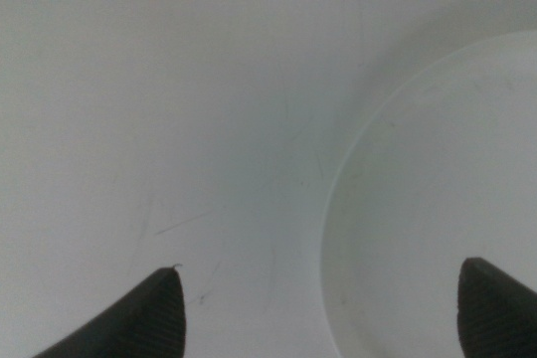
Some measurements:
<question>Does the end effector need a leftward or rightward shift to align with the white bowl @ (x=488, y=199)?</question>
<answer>right</answer>
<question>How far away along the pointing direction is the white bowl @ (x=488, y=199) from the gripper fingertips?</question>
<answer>0.076 m</answer>
